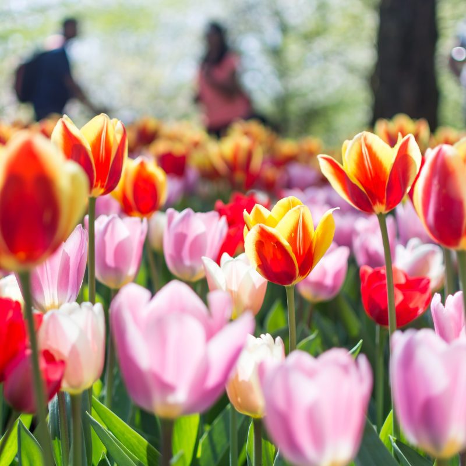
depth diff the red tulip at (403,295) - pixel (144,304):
9.4 inches
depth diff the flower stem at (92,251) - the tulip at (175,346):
10.7 inches
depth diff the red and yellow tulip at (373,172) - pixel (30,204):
8.7 inches
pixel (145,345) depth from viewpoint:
22.6 inches
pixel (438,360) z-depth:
22.1 inches
